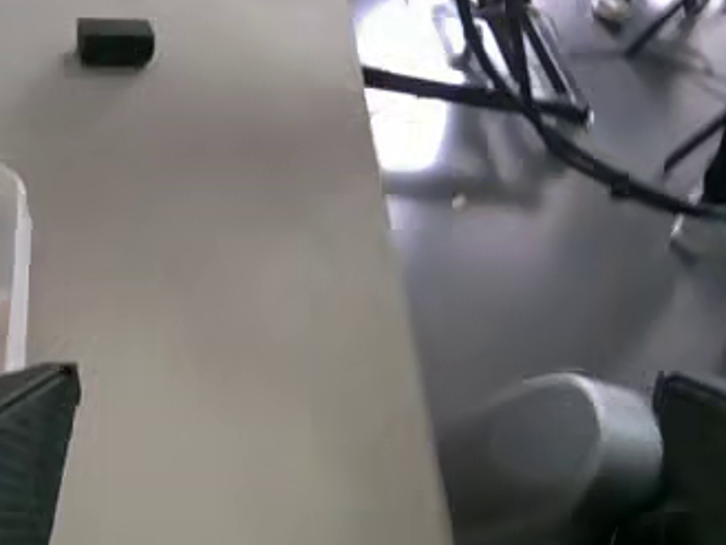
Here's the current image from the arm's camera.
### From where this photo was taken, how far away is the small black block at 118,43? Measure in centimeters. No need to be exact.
35 cm.

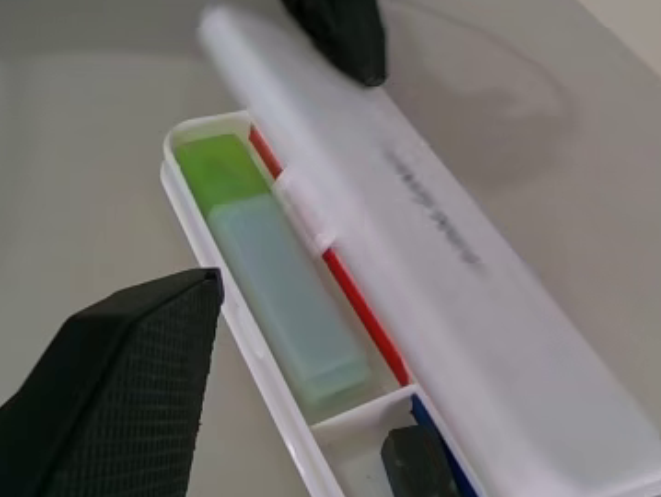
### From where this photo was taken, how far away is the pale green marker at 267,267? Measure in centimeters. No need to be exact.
25 cm.

